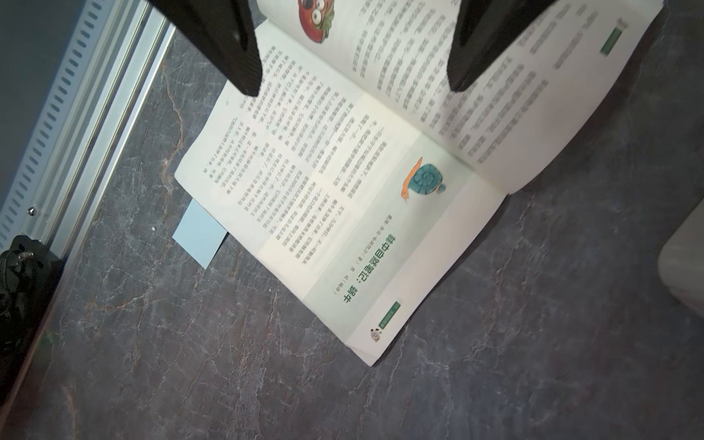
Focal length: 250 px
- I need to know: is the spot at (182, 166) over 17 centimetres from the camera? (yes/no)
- Yes
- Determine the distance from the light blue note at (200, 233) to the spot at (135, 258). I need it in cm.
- The estimated distance from the spot at (135, 258) to the light blue note at (200, 233) is 8.8 centimetres.
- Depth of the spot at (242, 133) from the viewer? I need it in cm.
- From the viewpoint of this photo, the spot at (242, 133) is 23.7 centimetres away.
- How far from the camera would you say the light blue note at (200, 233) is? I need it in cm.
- Seen from the camera, the light blue note at (200, 233) lies at a depth of 25.0 centimetres.
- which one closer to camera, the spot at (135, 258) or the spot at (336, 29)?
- Depth-wise, of the spot at (135, 258) and the spot at (336, 29), the nearer is the spot at (336, 29).
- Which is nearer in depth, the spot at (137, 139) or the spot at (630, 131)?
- For the spot at (137, 139) versus the spot at (630, 131), closer to the camera is the spot at (630, 131).
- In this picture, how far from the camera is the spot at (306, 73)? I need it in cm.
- The distance from the camera to the spot at (306, 73) is 22.3 centimetres.
